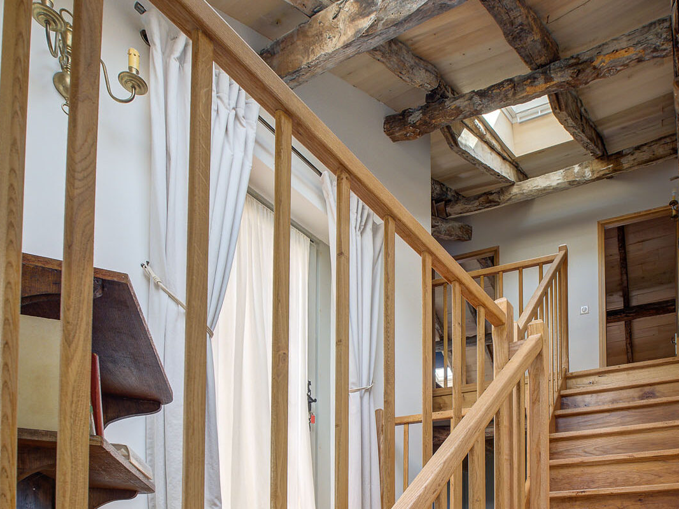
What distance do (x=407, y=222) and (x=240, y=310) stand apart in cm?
221

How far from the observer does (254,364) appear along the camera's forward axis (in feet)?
12.0

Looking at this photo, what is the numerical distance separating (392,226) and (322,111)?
304 cm

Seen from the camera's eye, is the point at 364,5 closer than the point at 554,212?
Yes

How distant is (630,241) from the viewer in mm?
6800

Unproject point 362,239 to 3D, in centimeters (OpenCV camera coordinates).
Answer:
(13, -9, 411)

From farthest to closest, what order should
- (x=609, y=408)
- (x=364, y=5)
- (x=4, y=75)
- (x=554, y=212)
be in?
(x=554, y=212) → (x=609, y=408) → (x=364, y=5) → (x=4, y=75)

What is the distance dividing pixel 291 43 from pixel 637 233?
4348mm

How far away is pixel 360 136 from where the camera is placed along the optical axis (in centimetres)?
478

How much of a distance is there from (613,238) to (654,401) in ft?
10.2

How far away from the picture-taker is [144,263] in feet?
9.57

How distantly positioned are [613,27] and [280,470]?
12.8 ft

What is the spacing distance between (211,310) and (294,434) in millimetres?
1374

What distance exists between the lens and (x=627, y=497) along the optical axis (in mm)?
3257

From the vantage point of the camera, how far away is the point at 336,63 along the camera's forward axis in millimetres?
3715

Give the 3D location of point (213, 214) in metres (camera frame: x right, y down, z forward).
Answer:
(-0.53, -0.17, 3.05)

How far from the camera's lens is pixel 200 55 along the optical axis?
1052 millimetres

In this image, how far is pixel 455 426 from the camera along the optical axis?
163 centimetres

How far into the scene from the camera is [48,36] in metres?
2.11

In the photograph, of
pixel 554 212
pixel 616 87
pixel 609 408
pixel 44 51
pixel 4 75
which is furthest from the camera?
pixel 554 212

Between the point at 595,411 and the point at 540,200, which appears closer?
the point at 595,411

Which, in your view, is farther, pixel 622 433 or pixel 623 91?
pixel 623 91

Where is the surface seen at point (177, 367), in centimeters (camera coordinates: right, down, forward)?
(-61, 43, 273)
